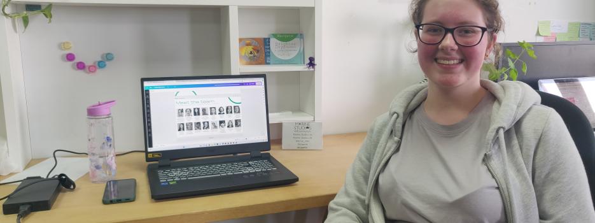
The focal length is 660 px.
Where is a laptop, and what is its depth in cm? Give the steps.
Location: (208, 136)
Edges: (144, 118), (297, 178)
Span in pixels = √((297 - 144)² + (178 - 118)²) = 164 px
Physical span ≈ 43.8 cm
Distance = focal length × physical span / span in pixels = 660 × 43.8 / 164 = 176.3 cm
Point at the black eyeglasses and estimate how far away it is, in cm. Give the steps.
Location: (456, 32)
Edges: (417, 32), (492, 30)
Span in pixels = √((492 - 417)² + (32 - 30)²) = 75 px
Physical span ≈ 15.7 cm
Distance = focal length × physical span / span in pixels = 660 × 15.7 / 75 = 138.2 cm
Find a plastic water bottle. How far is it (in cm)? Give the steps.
Location: (101, 142)
Edges: (100, 102), (102, 182)
Span in pixels = √((102 - 100)² + (182 - 102)²) = 80 px
Physical span ≈ 20.4 cm
Distance = focal length × physical span / span in pixels = 660 × 20.4 / 80 = 168.3 cm
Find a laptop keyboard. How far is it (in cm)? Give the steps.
Location: (213, 170)
Edges: (158, 176), (273, 165)
Span in pixels = √((273 - 158)² + (176 - 165)²) = 116 px
Physical span ≈ 29.5 cm
Distance = focal length × physical span / span in pixels = 660 × 29.5 / 116 = 167.8 cm
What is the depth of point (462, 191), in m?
1.344
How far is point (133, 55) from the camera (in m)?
1.921
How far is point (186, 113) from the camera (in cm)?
175.1
